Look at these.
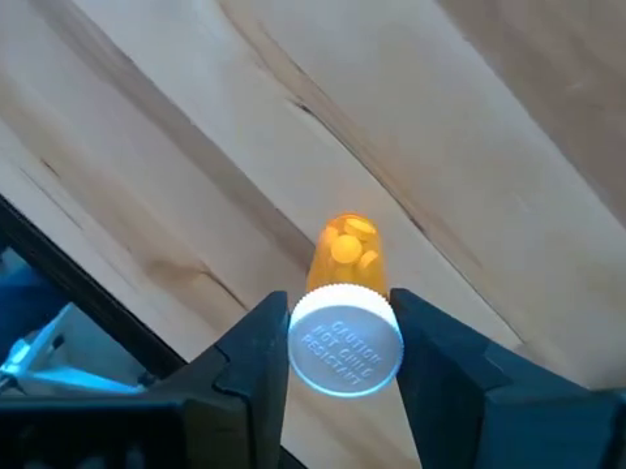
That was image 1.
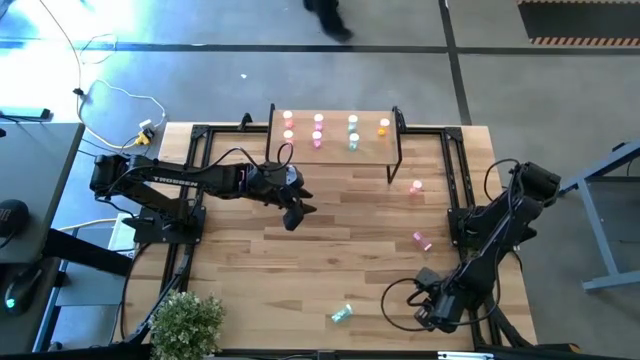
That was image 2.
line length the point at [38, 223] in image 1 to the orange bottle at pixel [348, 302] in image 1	17.6 cm
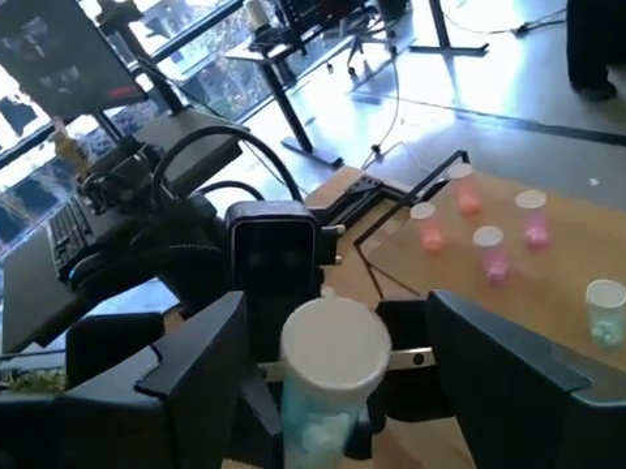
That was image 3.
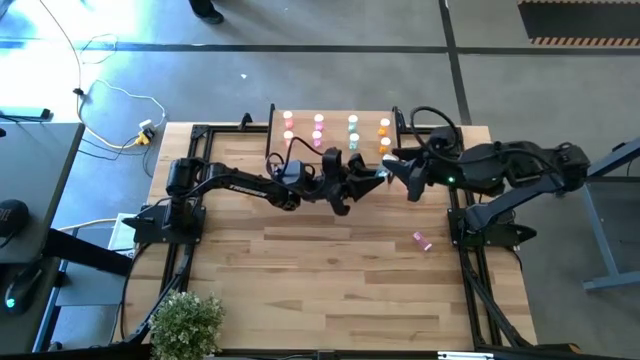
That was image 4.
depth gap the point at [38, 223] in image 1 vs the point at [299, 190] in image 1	2.8 cm
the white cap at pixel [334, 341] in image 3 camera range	9.7 cm
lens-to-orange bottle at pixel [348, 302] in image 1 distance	8.7 cm
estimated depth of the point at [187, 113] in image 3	138.9 cm
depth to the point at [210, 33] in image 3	354.5 cm
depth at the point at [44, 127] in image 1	17.5 cm
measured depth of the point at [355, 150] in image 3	277.3 cm
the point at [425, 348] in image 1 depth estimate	7.9 cm
